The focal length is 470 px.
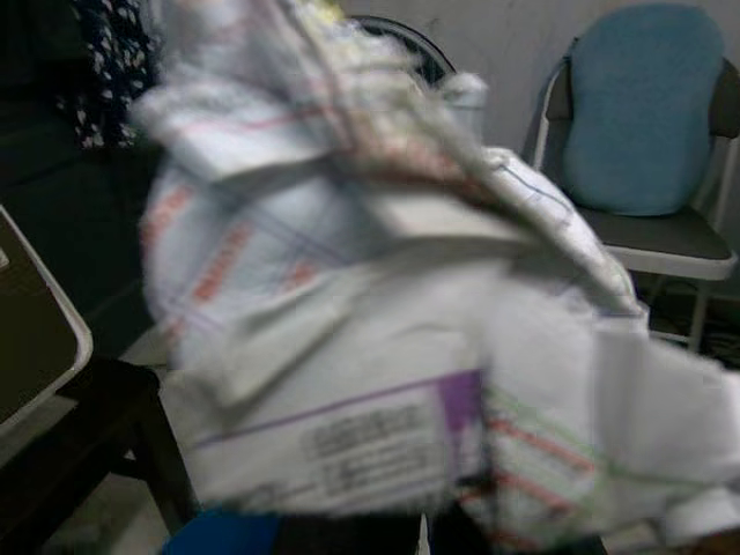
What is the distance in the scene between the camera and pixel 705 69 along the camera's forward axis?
938mm

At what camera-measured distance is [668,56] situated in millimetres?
946

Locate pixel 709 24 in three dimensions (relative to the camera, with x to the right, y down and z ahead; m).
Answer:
(0.685, -0.507, 0.939)

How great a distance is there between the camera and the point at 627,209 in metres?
0.982

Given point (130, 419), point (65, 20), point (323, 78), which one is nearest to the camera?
point (323, 78)

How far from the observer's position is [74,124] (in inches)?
36.26

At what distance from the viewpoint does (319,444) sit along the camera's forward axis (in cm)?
5.5

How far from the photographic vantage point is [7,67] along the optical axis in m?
0.799

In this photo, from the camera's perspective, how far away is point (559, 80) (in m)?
1.039

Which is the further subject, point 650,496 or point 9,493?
point 9,493

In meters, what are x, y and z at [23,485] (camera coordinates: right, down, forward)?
(-0.308, 0.186, 0.413)

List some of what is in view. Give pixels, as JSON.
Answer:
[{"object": "crumpled paper wrapper", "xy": [382, 300]}]

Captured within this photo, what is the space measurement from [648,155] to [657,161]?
0.022 meters

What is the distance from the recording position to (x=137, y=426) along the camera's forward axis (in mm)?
537

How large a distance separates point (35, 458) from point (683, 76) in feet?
4.000

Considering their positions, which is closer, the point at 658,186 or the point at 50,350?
the point at 50,350

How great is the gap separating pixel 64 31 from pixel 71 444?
2.359 ft

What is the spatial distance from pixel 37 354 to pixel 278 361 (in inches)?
17.52
